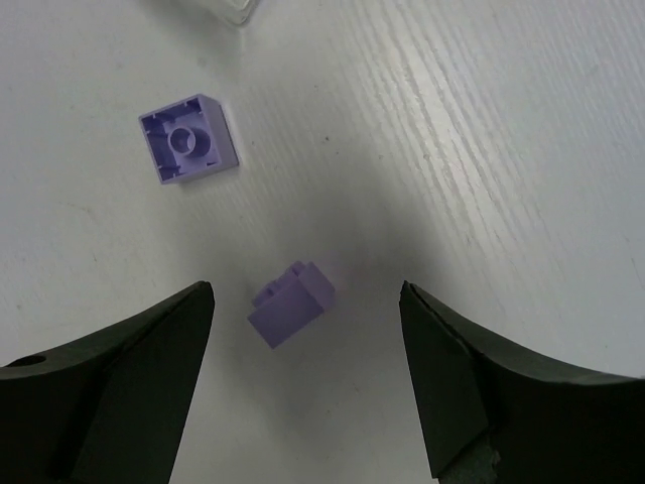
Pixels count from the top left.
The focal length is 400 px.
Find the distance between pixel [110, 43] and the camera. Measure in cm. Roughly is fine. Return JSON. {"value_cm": 19}
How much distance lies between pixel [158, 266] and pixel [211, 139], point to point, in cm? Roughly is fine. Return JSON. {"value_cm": 8}
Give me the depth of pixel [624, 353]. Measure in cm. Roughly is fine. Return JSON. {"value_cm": 19}
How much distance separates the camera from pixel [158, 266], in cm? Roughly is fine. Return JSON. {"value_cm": 21}
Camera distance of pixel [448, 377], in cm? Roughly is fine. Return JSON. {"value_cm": 10}
